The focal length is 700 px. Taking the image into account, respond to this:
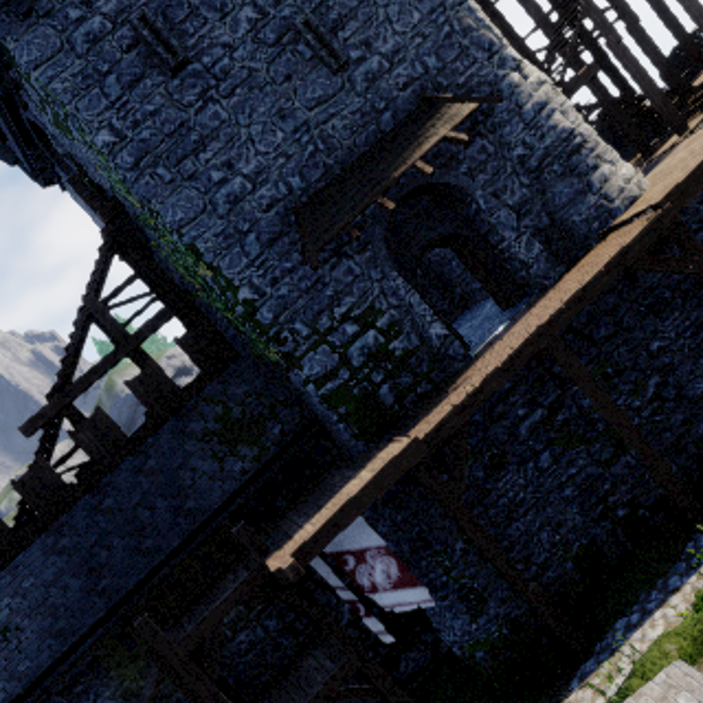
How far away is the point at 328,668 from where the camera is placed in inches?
629

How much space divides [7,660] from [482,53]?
19600mm

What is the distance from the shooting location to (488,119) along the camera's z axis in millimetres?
19705

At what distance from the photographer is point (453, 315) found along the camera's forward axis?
2737 centimetres

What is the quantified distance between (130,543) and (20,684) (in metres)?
4.45

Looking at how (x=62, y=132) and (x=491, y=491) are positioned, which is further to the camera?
(x=62, y=132)

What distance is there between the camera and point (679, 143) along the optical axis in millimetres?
22479

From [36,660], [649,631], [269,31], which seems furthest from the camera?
[269,31]

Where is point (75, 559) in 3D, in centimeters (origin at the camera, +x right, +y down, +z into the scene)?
(-717, 540, 1693)

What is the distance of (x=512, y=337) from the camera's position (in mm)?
17041

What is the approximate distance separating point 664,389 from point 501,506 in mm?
5222

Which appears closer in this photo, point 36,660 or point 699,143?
point 36,660

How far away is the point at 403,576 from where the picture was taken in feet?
48.5

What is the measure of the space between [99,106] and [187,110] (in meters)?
2.08

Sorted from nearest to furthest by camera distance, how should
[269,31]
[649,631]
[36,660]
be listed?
[649,631], [36,660], [269,31]

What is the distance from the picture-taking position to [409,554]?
16.7m

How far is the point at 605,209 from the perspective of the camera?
19.5 metres

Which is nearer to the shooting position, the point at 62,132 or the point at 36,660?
the point at 36,660

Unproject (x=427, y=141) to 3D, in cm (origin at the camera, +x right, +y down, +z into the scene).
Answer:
(170, -490, 1859)

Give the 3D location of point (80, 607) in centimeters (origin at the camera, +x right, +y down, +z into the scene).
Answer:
(-703, 663, 1670)

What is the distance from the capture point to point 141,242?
21207 millimetres

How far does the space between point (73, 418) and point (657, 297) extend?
1591cm

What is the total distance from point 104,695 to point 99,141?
46.0 feet
